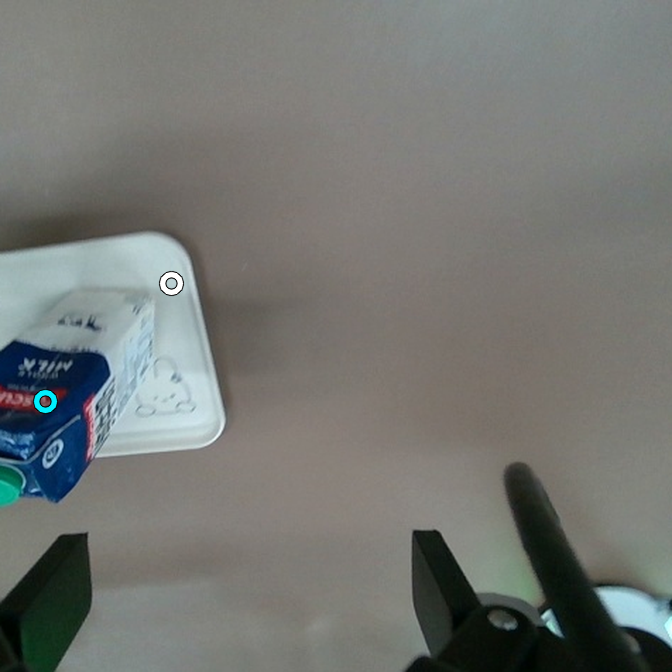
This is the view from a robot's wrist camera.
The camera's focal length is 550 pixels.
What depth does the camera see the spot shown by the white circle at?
Roughly 18.7 inches from the viewpoint.
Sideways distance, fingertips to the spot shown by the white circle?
I'd say 3.4 inches left.
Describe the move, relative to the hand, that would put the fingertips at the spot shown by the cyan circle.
5.1 inches left, 0.2 inches up and 6.2 inches forward in the hand's frame.
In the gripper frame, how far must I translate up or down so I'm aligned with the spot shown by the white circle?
Target offset 2.9 inches up.
